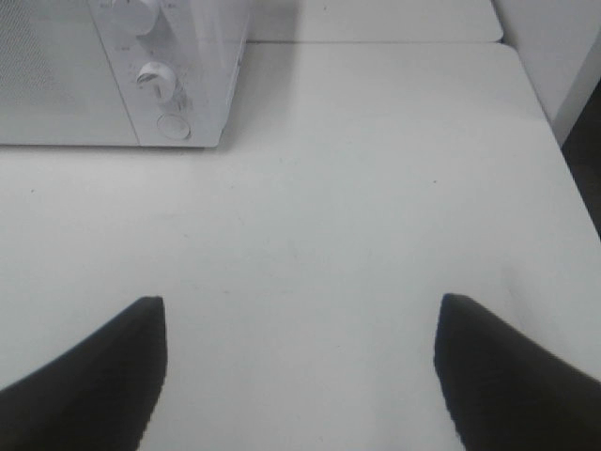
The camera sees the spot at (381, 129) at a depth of 58.9 centimeters.
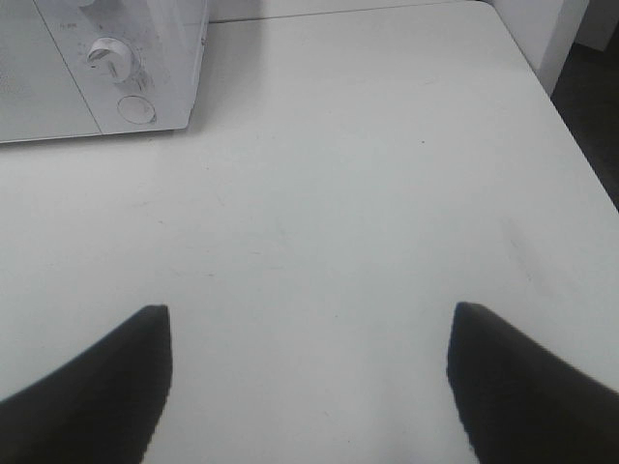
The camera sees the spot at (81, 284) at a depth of 42.0 centimeters.
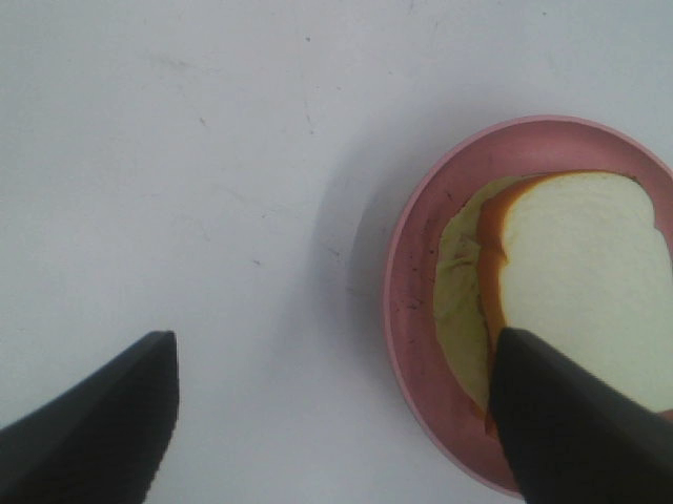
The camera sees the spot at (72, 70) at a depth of 28.0 centimeters.
